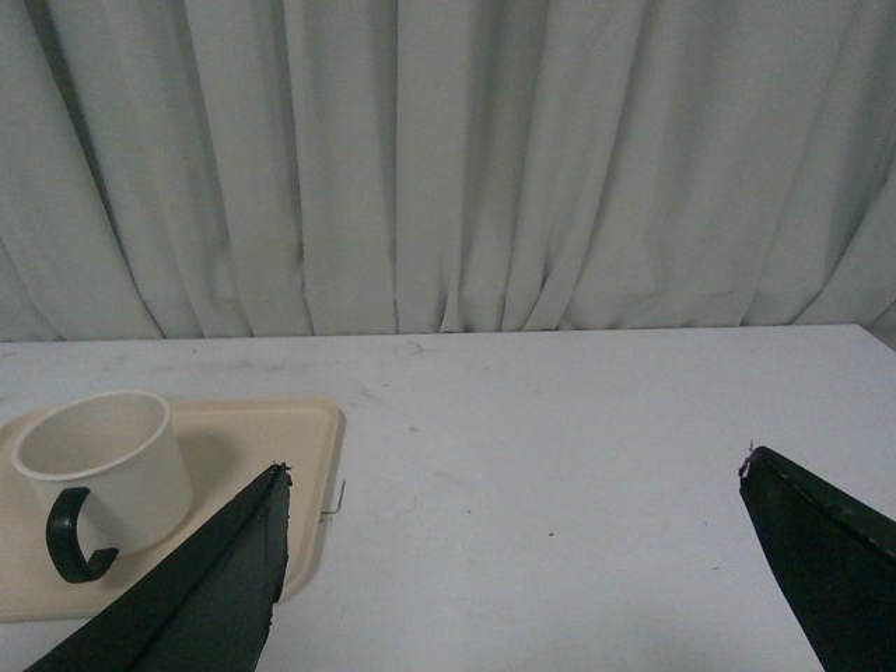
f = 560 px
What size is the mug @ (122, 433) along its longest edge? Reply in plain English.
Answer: 11.8cm end to end.
